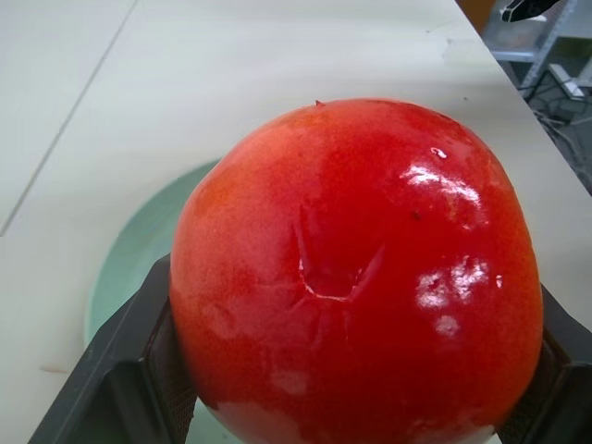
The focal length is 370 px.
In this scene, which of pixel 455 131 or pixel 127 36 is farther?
pixel 127 36

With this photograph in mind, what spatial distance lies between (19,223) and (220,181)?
245 millimetres

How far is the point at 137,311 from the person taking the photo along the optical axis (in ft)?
0.213

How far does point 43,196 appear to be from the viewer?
25.5cm

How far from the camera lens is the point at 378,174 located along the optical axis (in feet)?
0.192

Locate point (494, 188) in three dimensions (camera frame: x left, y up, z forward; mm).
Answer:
(-34, 6, 62)

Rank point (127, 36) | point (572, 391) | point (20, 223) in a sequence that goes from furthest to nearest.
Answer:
point (127, 36)
point (20, 223)
point (572, 391)

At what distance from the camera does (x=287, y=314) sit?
0.183ft

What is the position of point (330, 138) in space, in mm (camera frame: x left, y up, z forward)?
(-6, 14, 62)

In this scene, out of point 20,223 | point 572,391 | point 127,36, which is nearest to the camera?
point 572,391

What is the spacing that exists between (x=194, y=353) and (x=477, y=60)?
42.5cm

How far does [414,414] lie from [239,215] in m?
0.041

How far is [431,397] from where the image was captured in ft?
0.178

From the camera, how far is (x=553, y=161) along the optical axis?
0.937 feet

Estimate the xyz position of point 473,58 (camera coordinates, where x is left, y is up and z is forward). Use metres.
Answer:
(-0.186, 0.175, 0.381)

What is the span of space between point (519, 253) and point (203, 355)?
2.16 inches

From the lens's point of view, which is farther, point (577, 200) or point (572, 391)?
point (577, 200)

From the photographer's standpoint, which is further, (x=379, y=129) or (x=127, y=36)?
(x=127, y=36)

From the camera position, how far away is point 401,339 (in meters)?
0.054

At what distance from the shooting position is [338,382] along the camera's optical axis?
55 millimetres

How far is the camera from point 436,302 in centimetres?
5.4

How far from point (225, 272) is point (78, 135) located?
11.83 inches

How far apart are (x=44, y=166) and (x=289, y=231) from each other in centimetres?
29.1
